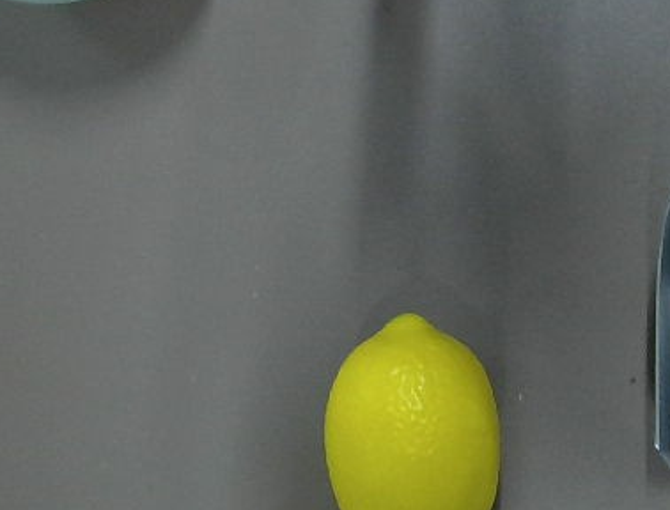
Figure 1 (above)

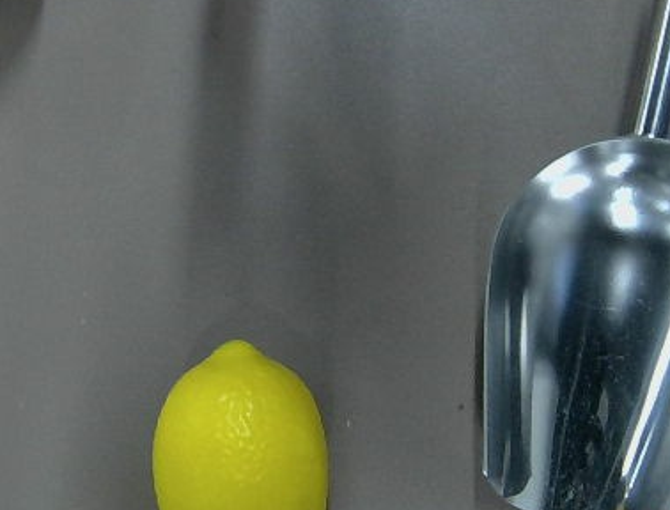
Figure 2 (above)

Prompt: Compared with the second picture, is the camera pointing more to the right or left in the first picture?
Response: Left.

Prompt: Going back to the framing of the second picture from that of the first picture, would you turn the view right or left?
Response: Right.

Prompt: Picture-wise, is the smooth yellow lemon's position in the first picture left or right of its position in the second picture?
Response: Right.

